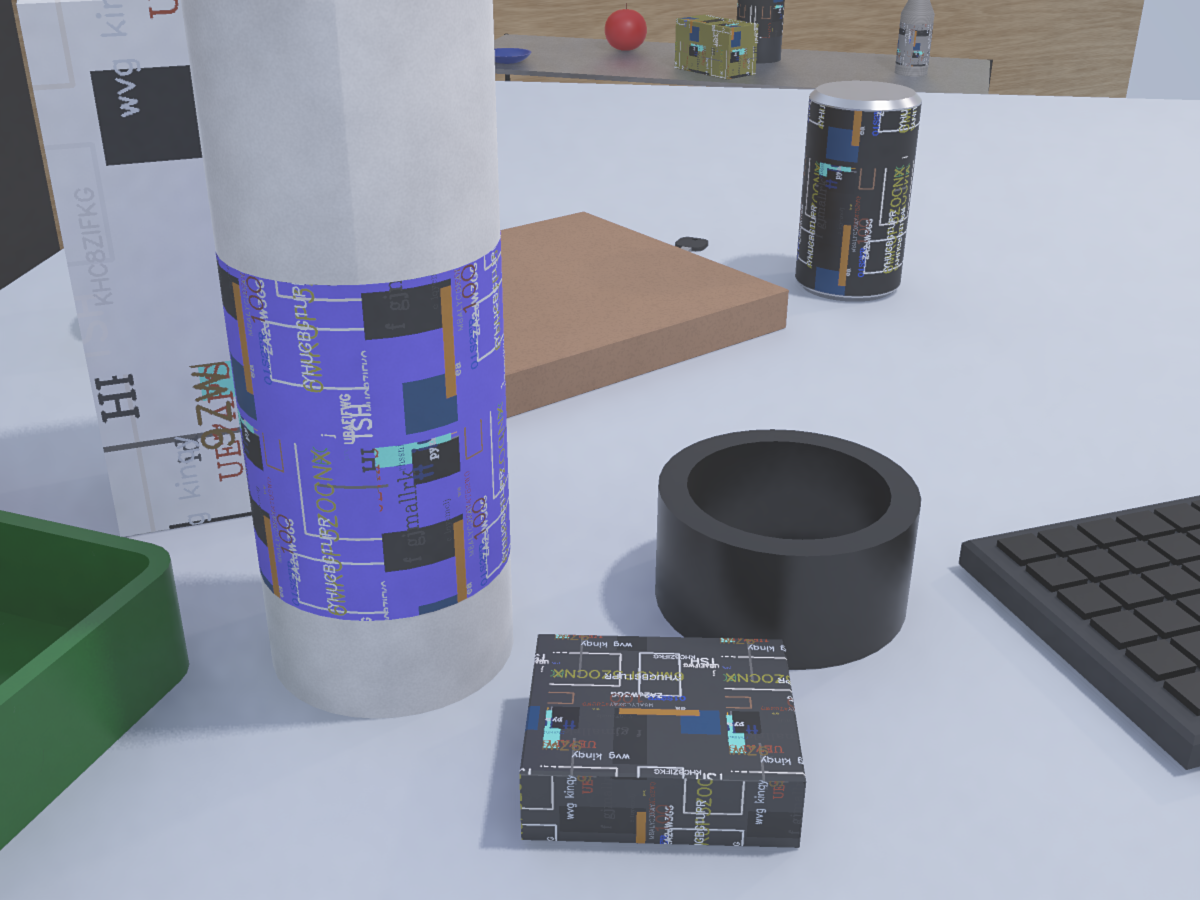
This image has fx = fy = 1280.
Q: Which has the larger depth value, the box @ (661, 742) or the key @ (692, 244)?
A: the key
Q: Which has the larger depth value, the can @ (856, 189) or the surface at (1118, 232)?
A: the surface at (1118, 232)
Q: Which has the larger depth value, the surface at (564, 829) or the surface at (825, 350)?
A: the surface at (825, 350)
